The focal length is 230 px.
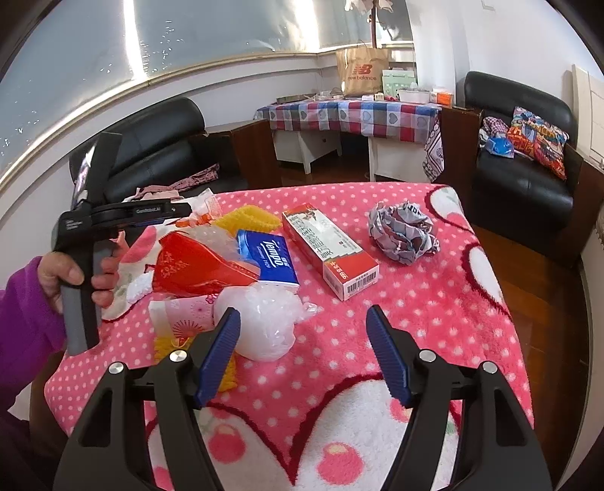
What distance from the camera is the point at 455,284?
186mm

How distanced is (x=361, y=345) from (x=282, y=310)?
7.2 centimetres

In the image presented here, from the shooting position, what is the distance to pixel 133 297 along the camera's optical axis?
23.5 centimetres

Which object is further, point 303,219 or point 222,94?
point 222,94

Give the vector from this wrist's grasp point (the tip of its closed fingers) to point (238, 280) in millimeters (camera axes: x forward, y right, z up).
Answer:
(42, -50, 13)

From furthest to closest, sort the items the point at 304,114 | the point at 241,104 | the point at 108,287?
the point at 241,104, the point at 304,114, the point at 108,287

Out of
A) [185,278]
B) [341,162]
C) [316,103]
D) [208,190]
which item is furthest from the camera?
[341,162]

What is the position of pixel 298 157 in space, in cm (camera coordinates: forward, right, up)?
(164.2, -3.6, 68.4)

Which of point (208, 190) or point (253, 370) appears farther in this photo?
point (208, 190)

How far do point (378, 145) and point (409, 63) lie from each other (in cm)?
89.8

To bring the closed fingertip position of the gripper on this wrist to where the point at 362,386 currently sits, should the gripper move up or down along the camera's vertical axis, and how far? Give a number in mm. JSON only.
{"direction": "down", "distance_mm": 63}

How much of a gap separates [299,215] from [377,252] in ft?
0.332

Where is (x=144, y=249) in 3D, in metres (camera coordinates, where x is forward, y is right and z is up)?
(0.325, -0.265, 0.000)

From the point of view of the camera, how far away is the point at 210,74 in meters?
1.124

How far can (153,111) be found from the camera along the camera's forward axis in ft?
3.042

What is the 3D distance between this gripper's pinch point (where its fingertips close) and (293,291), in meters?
0.084

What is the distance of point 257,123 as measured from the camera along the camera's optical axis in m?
0.802

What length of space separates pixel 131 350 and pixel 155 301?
8.6 centimetres

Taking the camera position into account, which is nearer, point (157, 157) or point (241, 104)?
point (157, 157)

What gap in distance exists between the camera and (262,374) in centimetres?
16.5

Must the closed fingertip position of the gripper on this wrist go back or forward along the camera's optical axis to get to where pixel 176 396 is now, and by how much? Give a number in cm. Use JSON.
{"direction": "back", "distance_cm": 7.8}

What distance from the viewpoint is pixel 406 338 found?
8.2cm

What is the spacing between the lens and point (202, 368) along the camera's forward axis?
0.068m

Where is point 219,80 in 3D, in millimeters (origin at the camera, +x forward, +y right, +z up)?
(1192, -569, 1143)

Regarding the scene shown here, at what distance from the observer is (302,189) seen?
13.66 inches

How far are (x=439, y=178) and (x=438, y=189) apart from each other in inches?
32.69

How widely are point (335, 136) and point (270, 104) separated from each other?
24.08 inches
